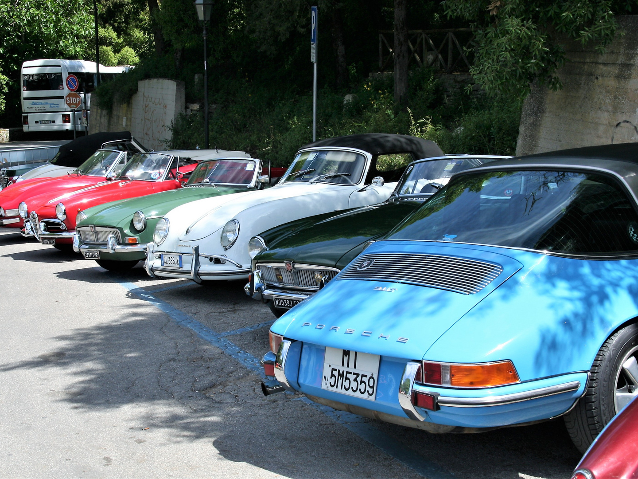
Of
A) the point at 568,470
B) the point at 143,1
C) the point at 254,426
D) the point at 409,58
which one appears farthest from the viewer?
the point at 143,1

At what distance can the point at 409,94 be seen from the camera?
17110 millimetres

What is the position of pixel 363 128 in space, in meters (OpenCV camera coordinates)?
(1.06, -2.65, 16.07)

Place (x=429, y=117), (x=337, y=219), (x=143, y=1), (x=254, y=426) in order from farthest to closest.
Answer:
(x=143, y=1), (x=429, y=117), (x=337, y=219), (x=254, y=426)

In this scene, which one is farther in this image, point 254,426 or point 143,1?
point 143,1

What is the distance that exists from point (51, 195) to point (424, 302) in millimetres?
9068

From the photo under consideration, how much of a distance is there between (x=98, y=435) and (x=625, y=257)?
332cm

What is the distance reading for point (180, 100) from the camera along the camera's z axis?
2477 cm

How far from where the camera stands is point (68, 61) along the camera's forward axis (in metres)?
35.3

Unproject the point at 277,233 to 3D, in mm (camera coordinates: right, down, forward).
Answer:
(-412, -55, 6702)

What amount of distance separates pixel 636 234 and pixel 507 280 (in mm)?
940

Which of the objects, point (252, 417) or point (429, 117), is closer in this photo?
point (252, 417)

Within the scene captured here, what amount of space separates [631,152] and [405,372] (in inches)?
90.4

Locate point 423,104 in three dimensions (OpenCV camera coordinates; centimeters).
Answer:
(255, -327, 1639)

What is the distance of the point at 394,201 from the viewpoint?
7.10 meters

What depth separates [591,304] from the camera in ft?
10.9

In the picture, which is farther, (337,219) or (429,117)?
(429,117)

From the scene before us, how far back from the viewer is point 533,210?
393cm

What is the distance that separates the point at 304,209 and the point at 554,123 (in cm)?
477

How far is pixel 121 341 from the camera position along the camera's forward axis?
6274 mm

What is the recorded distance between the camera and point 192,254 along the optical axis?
753 centimetres

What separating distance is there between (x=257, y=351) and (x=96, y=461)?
7.09ft

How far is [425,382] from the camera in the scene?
10.2 ft
